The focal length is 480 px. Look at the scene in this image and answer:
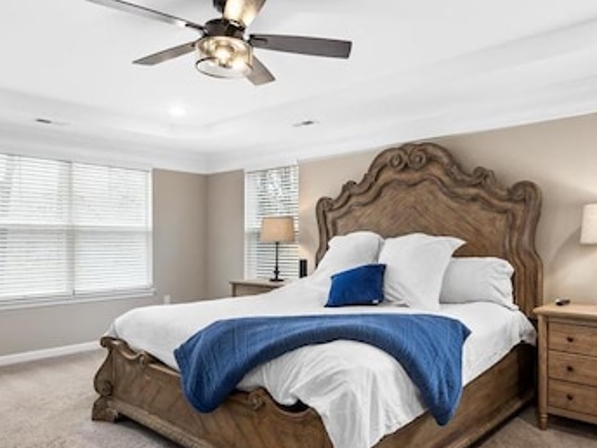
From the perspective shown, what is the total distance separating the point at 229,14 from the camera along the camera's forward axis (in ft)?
7.42

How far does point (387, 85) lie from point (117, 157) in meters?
3.29

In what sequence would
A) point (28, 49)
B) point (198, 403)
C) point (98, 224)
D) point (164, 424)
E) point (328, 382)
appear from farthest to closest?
point (98, 224), point (28, 49), point (164, 424), point (198, 403), point (328, 382)

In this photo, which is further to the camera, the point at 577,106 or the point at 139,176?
the point at 139,176

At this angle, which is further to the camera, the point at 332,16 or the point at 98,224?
the point at 98,224

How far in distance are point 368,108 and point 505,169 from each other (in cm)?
125

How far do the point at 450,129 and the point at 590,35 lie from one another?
1395 millimetres

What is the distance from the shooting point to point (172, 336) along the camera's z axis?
2.67m

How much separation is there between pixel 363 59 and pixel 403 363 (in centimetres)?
222

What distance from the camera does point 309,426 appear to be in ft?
6.31

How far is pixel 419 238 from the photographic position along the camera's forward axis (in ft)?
12.0

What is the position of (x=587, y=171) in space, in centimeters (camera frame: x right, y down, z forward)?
(204, -37, 335)

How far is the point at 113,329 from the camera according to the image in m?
3.20

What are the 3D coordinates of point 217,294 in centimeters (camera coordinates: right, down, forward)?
(-104, 93, 625)

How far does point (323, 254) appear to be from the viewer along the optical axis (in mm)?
4739

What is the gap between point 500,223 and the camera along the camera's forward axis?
3.66 meters

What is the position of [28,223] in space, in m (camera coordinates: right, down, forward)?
(-2.69, 0.00, 4.89)

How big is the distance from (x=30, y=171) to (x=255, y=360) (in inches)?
155

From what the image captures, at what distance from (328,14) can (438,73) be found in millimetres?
1082

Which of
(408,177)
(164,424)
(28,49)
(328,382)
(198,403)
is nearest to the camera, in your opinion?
(328,382)

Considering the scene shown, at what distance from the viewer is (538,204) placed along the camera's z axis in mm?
3504

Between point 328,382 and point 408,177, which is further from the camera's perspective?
point 408,177

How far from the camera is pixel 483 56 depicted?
10.5 feet
